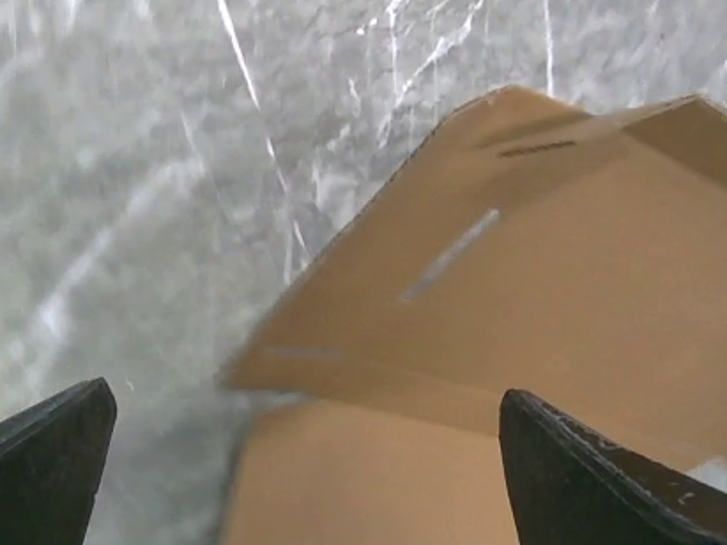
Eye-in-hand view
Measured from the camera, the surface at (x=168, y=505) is 269 mm away.
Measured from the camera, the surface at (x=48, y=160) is 273 mm away.
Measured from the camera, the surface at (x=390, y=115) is 357 mm away.
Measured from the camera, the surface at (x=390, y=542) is 309 mm away.
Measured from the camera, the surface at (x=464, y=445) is 336 mm away.
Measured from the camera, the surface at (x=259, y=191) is 314 mm away.
